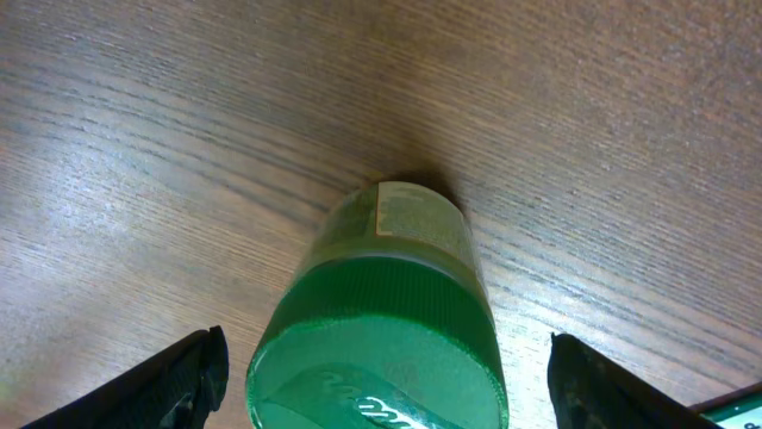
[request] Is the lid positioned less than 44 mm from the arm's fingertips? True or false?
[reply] True
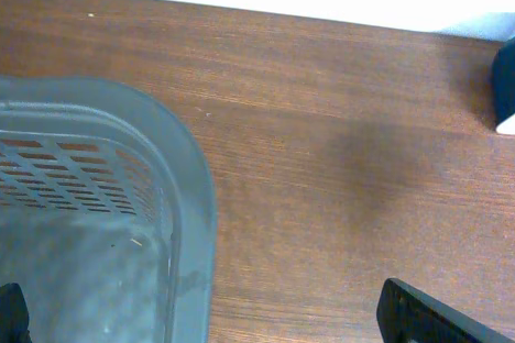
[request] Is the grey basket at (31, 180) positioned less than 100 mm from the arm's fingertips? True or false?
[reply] False
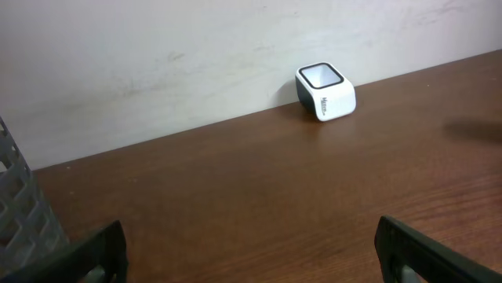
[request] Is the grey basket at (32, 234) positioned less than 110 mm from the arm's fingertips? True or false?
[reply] False
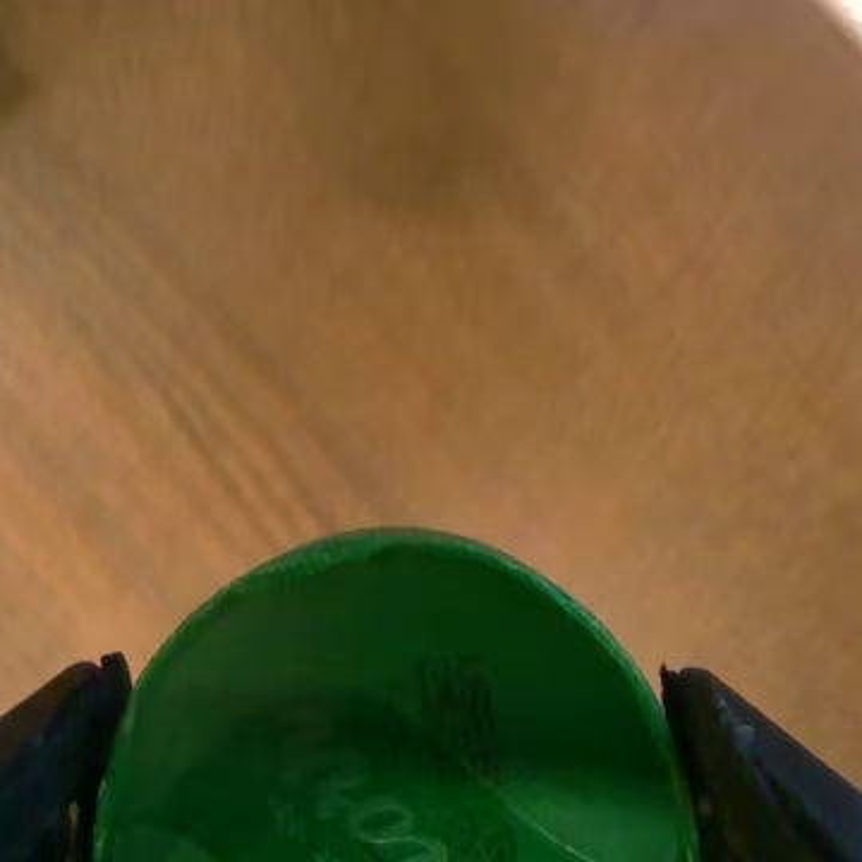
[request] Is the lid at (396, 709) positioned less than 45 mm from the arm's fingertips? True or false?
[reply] True
